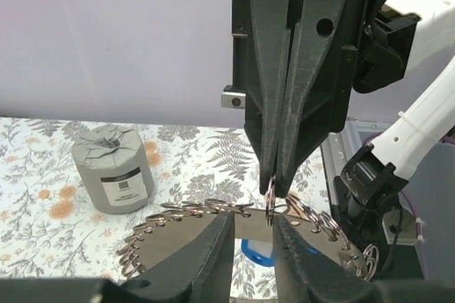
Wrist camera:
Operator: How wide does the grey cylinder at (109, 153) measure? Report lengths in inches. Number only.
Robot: 4.0
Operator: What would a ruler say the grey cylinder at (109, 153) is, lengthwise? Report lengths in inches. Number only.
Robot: 5.8
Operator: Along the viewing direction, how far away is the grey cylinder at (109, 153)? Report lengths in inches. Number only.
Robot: 20.8
